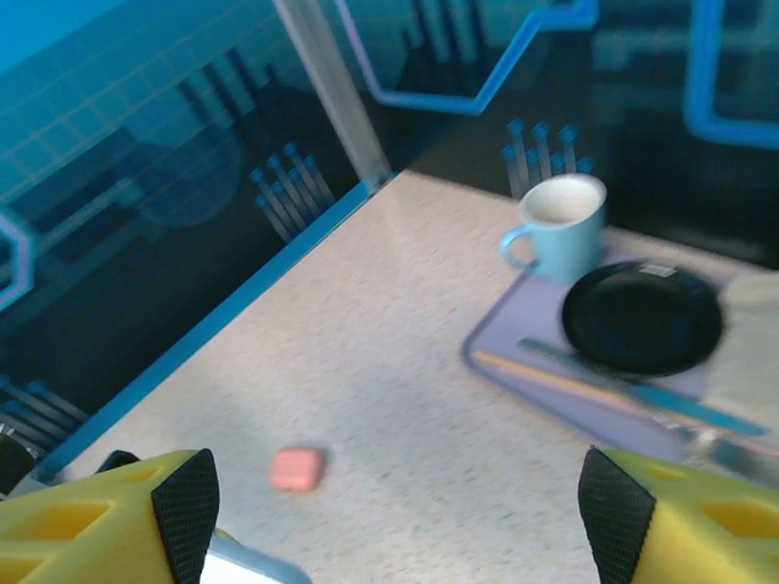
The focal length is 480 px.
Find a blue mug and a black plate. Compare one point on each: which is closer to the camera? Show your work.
Blue mug: pixel (564, 209), depth: about 53.1 cm
Black plate: pixel (642, 319), depth: about 48.2 cm
Depths: 48.2 < 53.1
Closer: black plate
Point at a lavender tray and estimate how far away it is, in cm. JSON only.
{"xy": [526, 310], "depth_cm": 55.4}
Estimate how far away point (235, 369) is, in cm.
67.5
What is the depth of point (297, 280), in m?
0.763
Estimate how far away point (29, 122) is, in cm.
57.2
